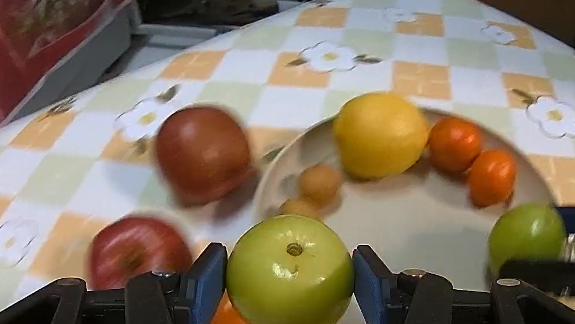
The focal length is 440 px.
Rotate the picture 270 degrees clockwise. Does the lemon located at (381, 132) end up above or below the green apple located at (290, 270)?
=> Above
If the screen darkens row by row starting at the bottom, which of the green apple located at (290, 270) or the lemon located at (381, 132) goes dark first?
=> The green apple
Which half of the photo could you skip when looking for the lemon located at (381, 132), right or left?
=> Left
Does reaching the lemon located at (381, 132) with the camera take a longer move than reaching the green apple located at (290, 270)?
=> Yes
